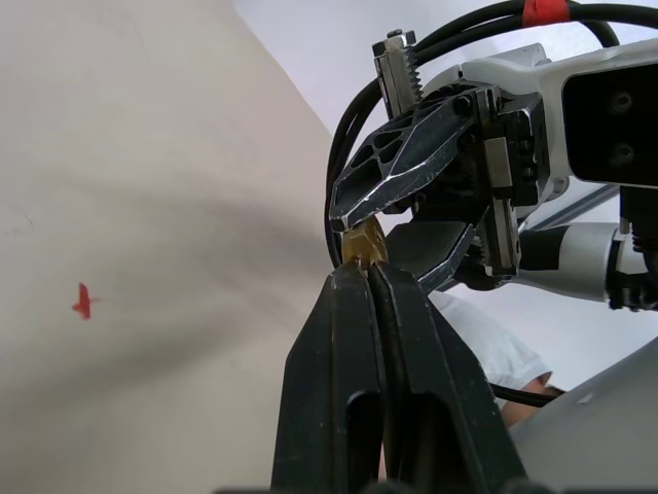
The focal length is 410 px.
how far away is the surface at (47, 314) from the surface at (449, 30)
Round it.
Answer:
20 cm
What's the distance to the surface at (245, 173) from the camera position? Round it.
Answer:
Somewhere near 36 cm.
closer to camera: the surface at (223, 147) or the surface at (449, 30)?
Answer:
That's the surface at (449, 30).
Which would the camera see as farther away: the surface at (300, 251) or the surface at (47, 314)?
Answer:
My answer is the surface at (300, 251).
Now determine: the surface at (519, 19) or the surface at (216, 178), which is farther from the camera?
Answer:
Probably the surface at (216, 178).
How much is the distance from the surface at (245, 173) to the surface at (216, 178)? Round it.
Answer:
That's roughly 5 cm.
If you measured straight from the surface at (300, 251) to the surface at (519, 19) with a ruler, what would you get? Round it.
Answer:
It's about 25 cm.
